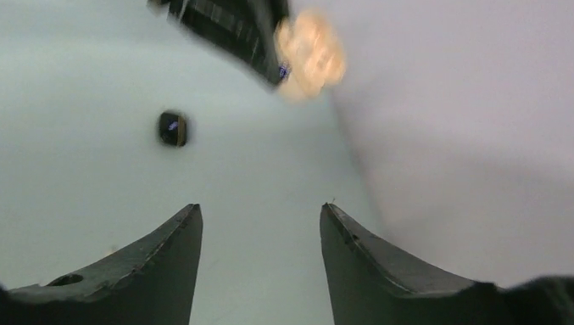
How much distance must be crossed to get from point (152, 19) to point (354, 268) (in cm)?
58.7

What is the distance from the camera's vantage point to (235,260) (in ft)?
1.627

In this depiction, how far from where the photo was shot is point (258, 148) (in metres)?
0.597

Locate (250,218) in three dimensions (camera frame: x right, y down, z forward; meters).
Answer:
(-0.055, 0.083, 0.536)

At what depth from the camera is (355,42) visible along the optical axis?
2.402 ft

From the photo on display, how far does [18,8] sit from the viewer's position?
17.76 inches

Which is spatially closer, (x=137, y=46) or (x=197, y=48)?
(x=137, y=46)

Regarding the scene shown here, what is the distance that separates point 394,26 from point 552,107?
0.927 ft

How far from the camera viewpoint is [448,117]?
61.7 centimetres

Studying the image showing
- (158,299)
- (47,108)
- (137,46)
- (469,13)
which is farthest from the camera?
(469,13)

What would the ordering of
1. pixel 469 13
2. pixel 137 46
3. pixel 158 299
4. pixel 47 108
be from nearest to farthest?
1. pixel 158 299
2. pixel 47 108
3. pixel 137 46
4. pixel 469 13

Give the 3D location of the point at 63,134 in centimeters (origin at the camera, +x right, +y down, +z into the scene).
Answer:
(-27.3, -3.4, 42.5)

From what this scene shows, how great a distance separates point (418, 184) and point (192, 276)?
0.603m

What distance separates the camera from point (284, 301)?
51.5cm

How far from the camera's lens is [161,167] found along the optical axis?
0.484 meters

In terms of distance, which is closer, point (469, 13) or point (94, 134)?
point (94, 134)

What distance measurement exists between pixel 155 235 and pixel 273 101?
573 millimetres

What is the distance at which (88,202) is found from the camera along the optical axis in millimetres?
413

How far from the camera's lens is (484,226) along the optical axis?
0.593 m

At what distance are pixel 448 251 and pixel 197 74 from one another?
0.516m

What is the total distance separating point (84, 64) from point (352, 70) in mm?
488

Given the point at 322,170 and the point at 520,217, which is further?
the point at 322,170

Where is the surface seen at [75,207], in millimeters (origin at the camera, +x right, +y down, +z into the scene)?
(-245, 52, 401)
